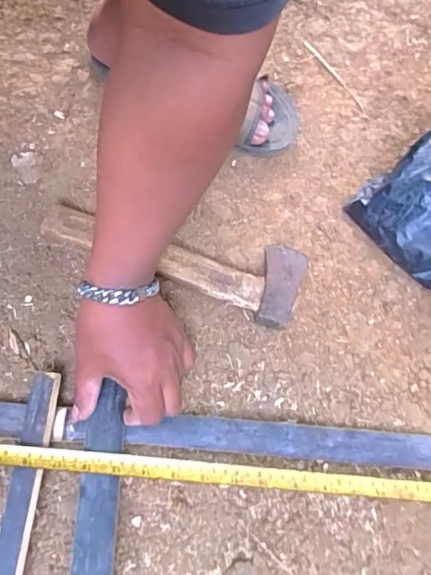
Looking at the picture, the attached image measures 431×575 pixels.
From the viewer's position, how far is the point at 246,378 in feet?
1.639

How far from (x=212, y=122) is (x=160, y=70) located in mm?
43

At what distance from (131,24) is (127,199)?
0.362 ft

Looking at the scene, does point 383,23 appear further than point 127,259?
Yes

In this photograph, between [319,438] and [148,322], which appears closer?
[148,322]

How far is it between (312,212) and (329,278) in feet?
0.265

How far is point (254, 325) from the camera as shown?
51.8cm

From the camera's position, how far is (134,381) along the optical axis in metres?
0.398

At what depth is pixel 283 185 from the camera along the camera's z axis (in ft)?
1.917

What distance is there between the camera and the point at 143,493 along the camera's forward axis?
45.3 cm

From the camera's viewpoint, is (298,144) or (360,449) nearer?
(360,449)

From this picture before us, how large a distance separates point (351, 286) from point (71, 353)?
0.301m

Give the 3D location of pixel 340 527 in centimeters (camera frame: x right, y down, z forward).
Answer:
(10.7, 21.2, 46.9)

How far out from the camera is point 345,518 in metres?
0.472

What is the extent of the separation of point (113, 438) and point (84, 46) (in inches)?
18.87

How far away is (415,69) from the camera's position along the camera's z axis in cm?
67.1

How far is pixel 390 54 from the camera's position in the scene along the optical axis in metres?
0.675

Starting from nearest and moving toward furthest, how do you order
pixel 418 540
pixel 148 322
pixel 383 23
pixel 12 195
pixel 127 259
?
pixel 127 259
pixel 148 322
pixel 418 540
pixel 12 195
pixel 383 23

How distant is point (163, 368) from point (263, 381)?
0.424 feet

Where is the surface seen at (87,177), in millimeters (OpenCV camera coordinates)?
(-148, -127, 549)

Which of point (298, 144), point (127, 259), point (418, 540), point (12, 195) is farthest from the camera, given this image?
point (298, 144)

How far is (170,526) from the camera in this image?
1.468ft

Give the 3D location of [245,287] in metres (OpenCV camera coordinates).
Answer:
(0.027, -0.003, 0.512)
